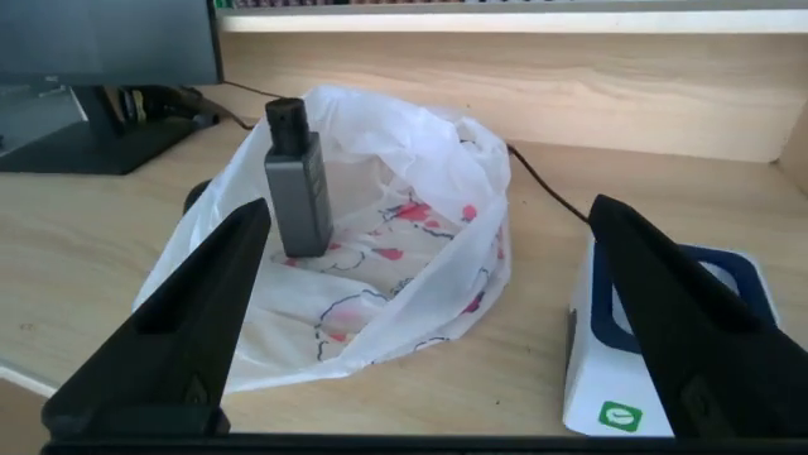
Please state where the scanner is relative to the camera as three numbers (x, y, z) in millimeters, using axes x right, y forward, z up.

(114, 207, -69)

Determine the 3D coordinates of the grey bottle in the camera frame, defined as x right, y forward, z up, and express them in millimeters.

(-86, 339, 37)

